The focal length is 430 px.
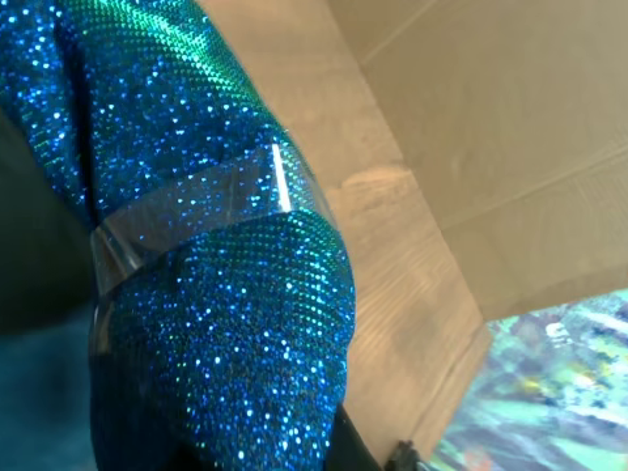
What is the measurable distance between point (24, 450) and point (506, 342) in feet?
2.93

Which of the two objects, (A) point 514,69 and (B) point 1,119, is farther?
(A) point 514,69

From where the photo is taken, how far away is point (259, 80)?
25.73 inches

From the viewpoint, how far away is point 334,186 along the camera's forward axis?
70.1 centimetres

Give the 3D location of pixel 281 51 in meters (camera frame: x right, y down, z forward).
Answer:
(-0.056, -0.314, 0.722)

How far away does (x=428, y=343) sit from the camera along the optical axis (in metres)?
0.75

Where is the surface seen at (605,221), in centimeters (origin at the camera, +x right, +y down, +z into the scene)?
(48.2, -2.3, 74.9)

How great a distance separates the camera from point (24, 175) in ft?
0.86

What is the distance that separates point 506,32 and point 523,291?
1.564ft

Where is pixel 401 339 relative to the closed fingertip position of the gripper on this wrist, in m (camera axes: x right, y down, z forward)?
(0.147, 0.133, 0.600)

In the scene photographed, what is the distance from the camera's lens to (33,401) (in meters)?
0.27

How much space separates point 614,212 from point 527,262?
0.16m

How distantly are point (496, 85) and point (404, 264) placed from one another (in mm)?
351

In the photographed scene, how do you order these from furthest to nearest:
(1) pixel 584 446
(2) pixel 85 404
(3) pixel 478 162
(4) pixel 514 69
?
(1) pixel 584 446 > (3) pixel 478 162 > (4) pixel 514 69 > (2) pixel 85 404

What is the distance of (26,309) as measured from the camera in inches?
10.07

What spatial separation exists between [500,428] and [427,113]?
72.1cm

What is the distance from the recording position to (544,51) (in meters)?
0.71

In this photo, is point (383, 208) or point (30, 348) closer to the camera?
point (30, 348)

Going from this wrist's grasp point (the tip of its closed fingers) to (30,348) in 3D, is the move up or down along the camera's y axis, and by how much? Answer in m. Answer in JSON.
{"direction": "down", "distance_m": 0.044}

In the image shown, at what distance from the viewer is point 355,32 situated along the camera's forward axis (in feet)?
2.89

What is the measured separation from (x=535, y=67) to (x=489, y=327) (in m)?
0.51

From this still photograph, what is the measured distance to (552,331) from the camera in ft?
2.84

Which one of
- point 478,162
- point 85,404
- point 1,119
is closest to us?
point 1,119

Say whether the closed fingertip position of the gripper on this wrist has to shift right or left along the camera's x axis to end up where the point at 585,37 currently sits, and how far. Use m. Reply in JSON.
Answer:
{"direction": "right", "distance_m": 0.417}

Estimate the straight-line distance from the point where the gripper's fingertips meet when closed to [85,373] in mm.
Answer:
268

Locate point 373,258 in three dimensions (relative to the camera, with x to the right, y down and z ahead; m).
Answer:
(0.096, 0.038, 0.713)

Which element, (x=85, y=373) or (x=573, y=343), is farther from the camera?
(x=573, y=343)
